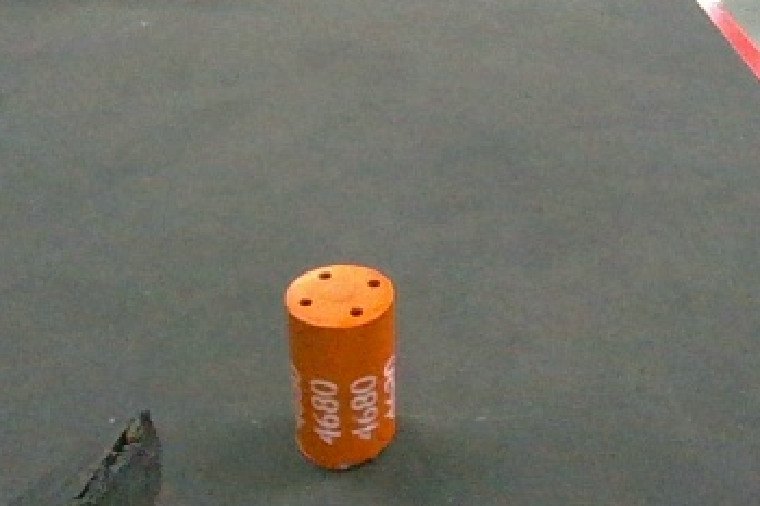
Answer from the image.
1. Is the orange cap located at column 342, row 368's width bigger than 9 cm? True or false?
False
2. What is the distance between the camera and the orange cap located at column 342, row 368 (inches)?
Approx. 13.9 in
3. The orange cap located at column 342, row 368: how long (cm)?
Approx. 9.0 cm
